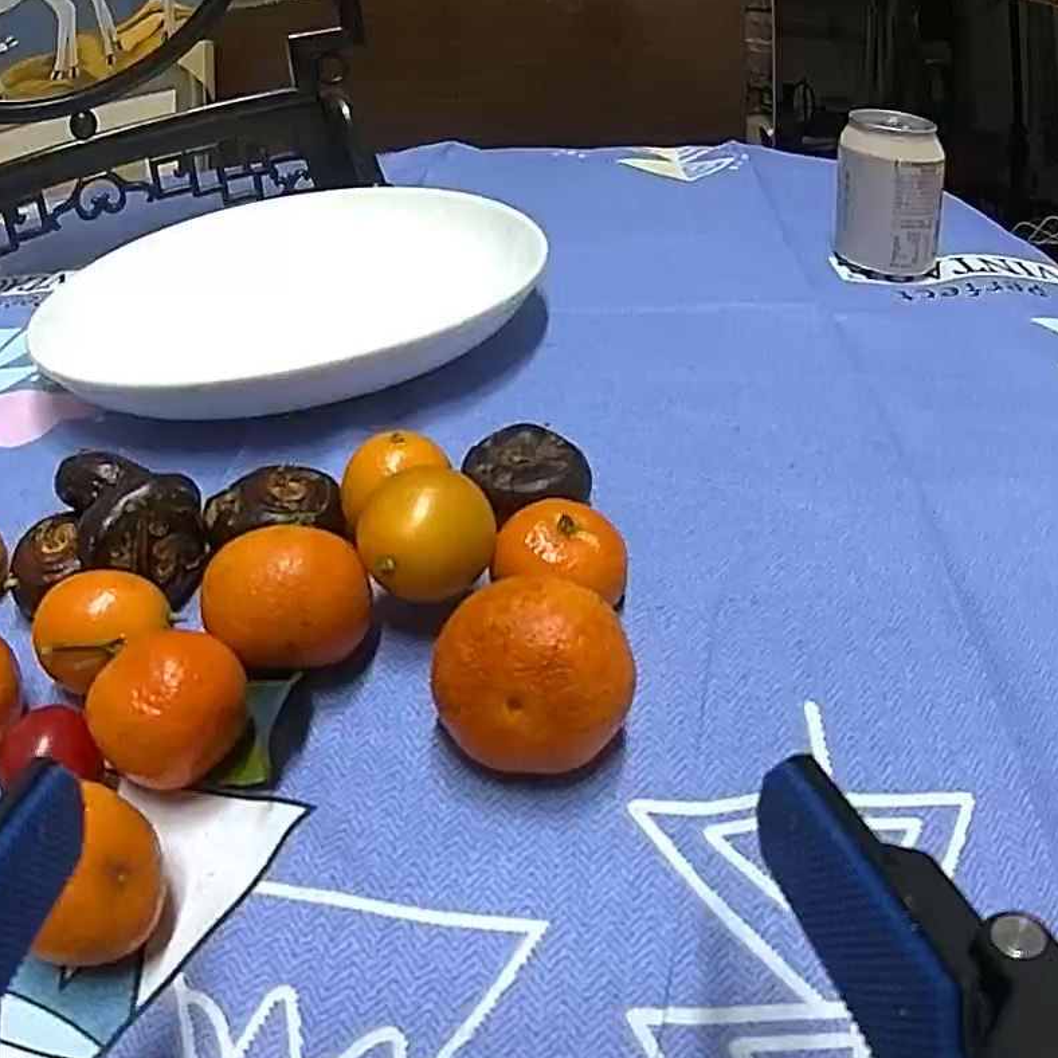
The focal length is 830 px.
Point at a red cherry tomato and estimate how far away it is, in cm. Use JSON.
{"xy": [55, 736], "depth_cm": 18.2}
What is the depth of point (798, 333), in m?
0.352
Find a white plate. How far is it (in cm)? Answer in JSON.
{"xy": [301, 300], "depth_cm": 41.7}
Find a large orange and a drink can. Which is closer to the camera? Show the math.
Large orange: at (533, 663), depth ≈ 16.9 cm
Drink can: at (890, 165), depth ≈ 36.1 cm
Depths: 16.9 < 36.1
Closer to the camera: large orange
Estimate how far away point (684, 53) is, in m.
1.006
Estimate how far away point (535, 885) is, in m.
0.166
